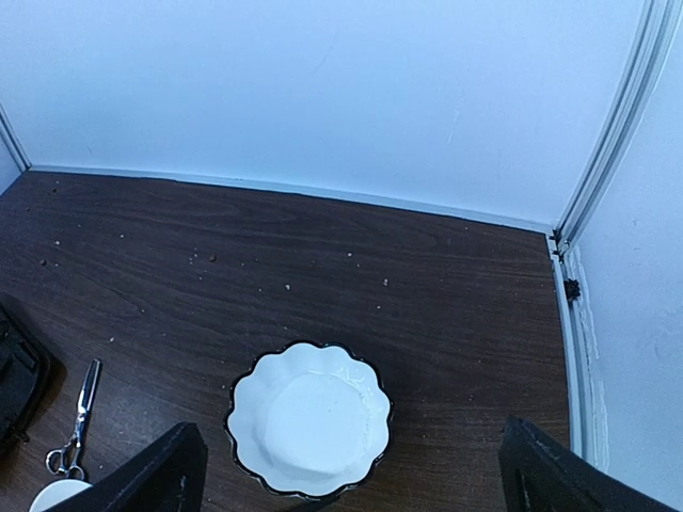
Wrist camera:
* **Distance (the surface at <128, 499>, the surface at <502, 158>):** 49.5 cm
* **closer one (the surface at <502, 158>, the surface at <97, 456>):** the surface at <97, 456>
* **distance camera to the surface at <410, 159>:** 47.6 cm
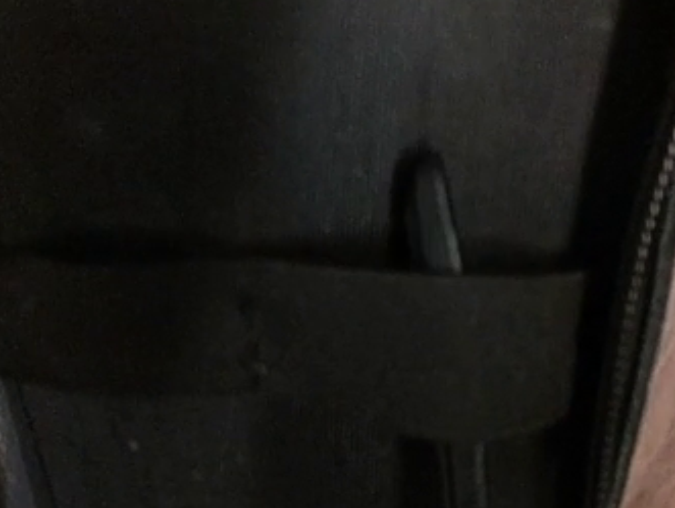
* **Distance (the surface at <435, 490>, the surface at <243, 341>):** 3.3 cm
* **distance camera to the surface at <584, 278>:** 7.5 cm
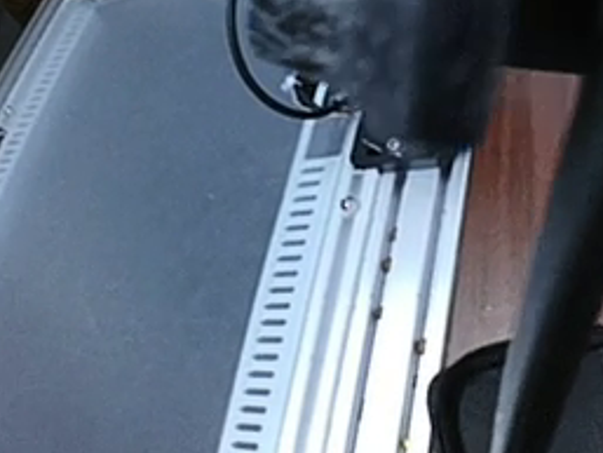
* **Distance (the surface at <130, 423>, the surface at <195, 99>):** 26.8 cm
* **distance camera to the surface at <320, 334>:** 45.6 cm
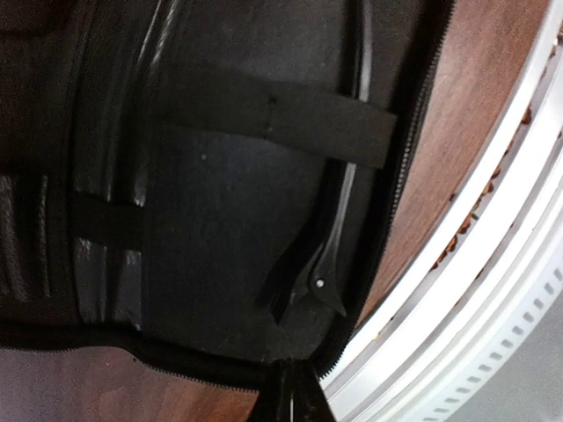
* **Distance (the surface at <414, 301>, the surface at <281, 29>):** 12.6 cm
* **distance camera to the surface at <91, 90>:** 7.9 cm
